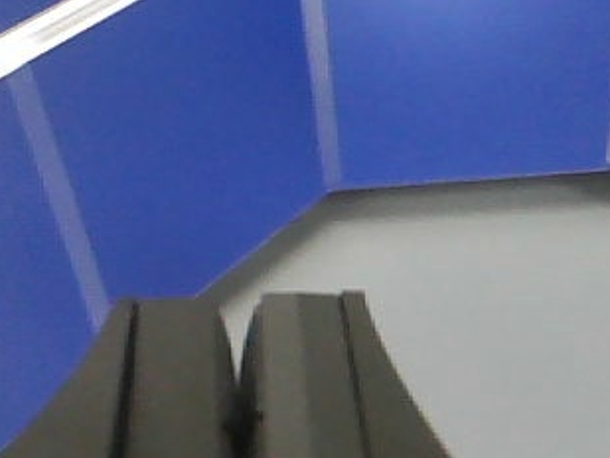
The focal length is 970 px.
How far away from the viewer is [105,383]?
0.10 metres

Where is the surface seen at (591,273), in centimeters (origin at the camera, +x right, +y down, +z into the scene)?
(37.3, 5.5, 131.3)

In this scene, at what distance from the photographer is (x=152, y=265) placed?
1.11 m

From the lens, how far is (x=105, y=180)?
0.99 m

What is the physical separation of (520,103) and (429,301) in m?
0.28

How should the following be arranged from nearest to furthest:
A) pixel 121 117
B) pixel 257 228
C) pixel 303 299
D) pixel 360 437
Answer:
pixel 360 437, pixel 303 299, pixel 121 117, pixel 257 228

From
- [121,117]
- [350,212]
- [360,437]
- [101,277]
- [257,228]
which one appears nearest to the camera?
[360,437]

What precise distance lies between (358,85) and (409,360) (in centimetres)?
34.7

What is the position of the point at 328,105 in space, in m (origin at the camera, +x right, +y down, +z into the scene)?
(0.031, -0.156, 1.221)

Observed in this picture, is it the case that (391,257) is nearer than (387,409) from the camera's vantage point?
No

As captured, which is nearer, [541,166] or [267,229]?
[267,229]

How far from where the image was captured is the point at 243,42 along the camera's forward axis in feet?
3.46

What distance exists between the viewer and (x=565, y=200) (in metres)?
1.41

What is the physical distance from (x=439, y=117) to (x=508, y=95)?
91 mm

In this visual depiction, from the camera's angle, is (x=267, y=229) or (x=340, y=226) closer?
(x=267, y=229)

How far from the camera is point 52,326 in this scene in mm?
1033

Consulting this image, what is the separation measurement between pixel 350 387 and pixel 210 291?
1235 millimetres

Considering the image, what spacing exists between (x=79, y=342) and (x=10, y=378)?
8.9cm

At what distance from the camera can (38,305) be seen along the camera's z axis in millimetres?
1002

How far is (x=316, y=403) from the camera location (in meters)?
0.10

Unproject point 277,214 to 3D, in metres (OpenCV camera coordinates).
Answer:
(-0.035, -0.019, 1.249)

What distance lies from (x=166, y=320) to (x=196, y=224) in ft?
3.37

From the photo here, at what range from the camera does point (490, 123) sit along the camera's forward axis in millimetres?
1279
